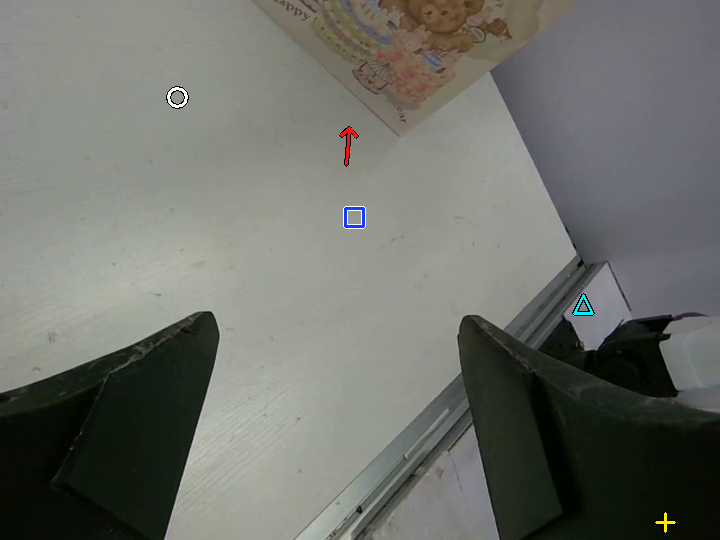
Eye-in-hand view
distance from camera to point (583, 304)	0.652 m
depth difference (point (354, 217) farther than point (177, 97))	0.080 m
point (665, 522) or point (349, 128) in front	point (665, 522)
